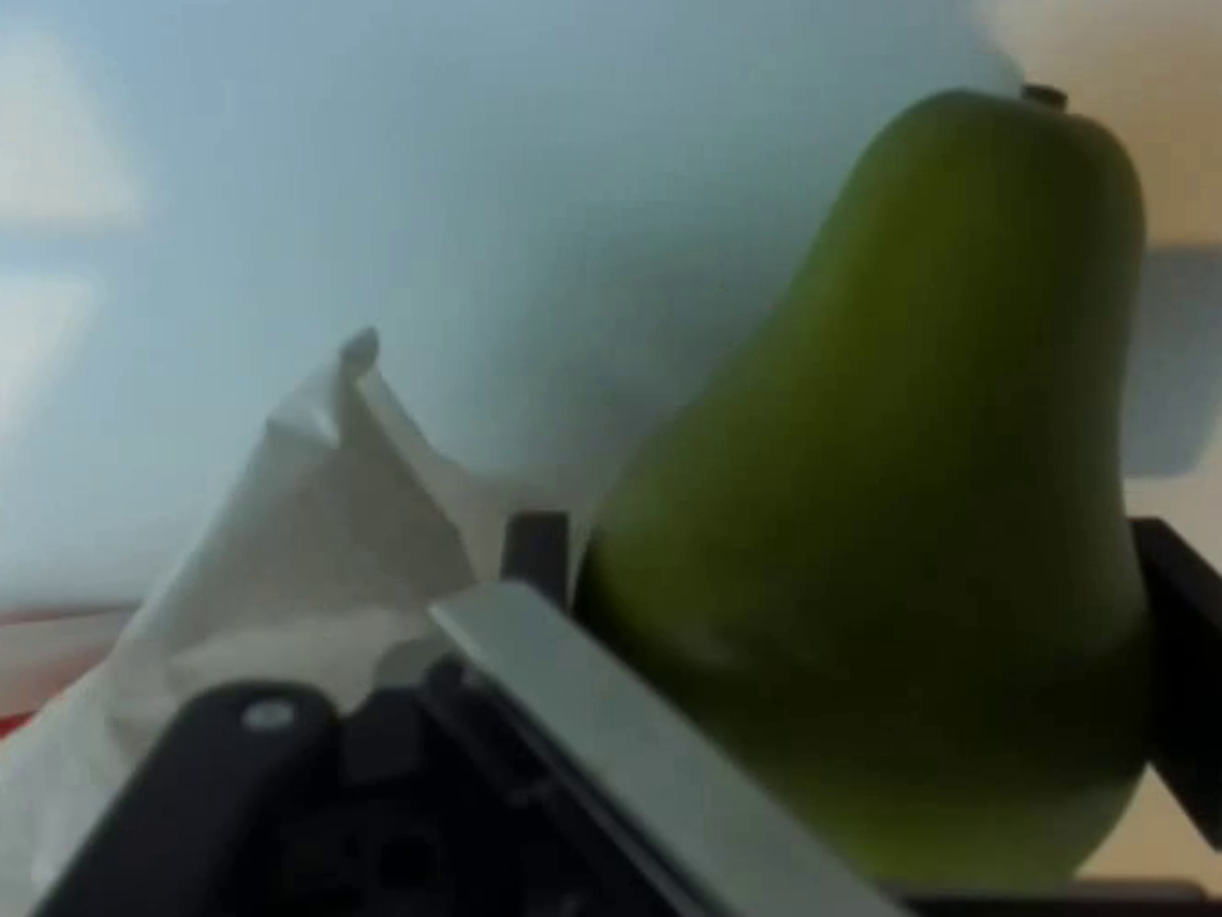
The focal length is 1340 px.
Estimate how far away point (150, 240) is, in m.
0.178
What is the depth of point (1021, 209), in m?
0.136
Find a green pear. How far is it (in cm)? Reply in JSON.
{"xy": [881, 519], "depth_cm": 12.8}
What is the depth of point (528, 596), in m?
0.127
